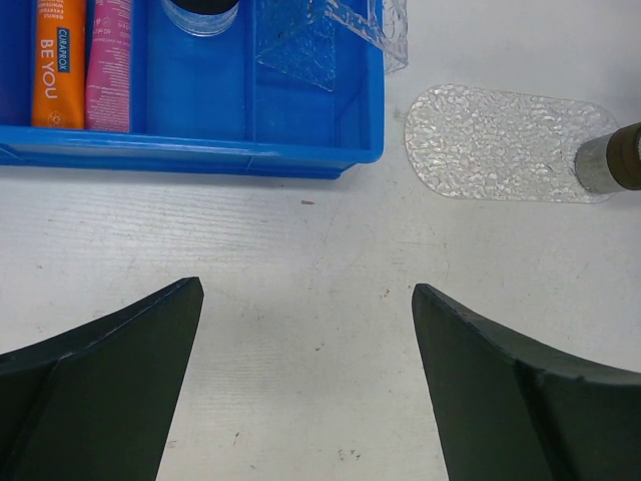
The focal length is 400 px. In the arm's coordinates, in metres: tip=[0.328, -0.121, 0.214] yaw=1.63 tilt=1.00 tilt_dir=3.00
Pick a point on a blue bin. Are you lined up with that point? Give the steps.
Blue bin: at (214, 112)
Going straight down, the gripper lands at: (247, 283)
Gap right in the image ~ -0.032 m
Gap up in the image ~ 0.144 m
Image right, in the arm's axes = (cos(yaw), sin(yaw)) = (cos(1.63), sin(1.63)) = (-0.059, 0.998)
Image up, in the arm's axes = (-sin(yaw), cos(yaw)) = (-0.998, -0.059)
Move = gap right * image right + gap up * image up = -0.032 * (-0.059, 0.998) + 0.144 * (-0.998, -0.059) = (-0.142, -0.040) m
Goal = tip + move = (0.328, -0.121) + (-0.142, -0.040) = (0.186, -0.161) m
Distance to move = sqrt((-0.142)**2 + (-0.040)**2) = 0.148 m
Lined up (within 0.02 m)? 0.148 >= 0.02, so no
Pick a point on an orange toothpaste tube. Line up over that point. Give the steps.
Orange toothpaste tube: at (58, 82)
Going straight down, the gripper lands at: (247, 283)
Gap right in the image ~ -0.141 m
Gap up in the image ~ 0.143 m
Image right, in the arm's axes = (cos(yaw), sin(yaw)) = (cos(1.63), sin(1.63)) = (-0.059, 0.998)
Image up, in the arm's axes = (-sin(yaw), cos(yaw)) = (-0.998, -0.059)
Move = gap right * image right + gap up * image up = -0.141 * (-0.059, 0.998) + 0.143 * (-0.998, -0.059) = (-0.134, -0.149) m
Goal = tip + move = (0.328, -0.121) + (-0.134, -0.149) = (0.194, -0.270) m
Distance to move = sqrt((-0.134)**2 + (-0.149)**2) = 0.200 m
Lined up before the move (within 0.02 m)? 0.200 >= 0.02, so no
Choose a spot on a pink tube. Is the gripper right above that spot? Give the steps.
Pink tube: at (107, 75)
Going straight down, the gripper lands at: (247, 283)
Gap right in the image ~ -0.109 m
Gap up in the image ~ 0.153 m
Image right, in the arm's axes = (cos(yaw), sin(yaw)) = (cos(1.63), sin(1.63)) = (-0.059, 0.998)
Image up, in the arm's axes = (-sin(yaw), cos(yaw)) = (-0.998, -0.059)
Move = gap right * image right + gap up * image up = -0.109 * (-0.059, 0.998) + 0.153 * (-0.998, -0.059) = (-0.146, -0.118) m
Goal = tip + move = (0.328, -0.121) + (-0.146, -0.118) = (0.182, -0.239) m
Distance to move = sqrt((-0.146)**2 + (-0.118)**2) = 0.188 m
Lined up (within 0.02 m)? 0.188 >= 0.02, so no
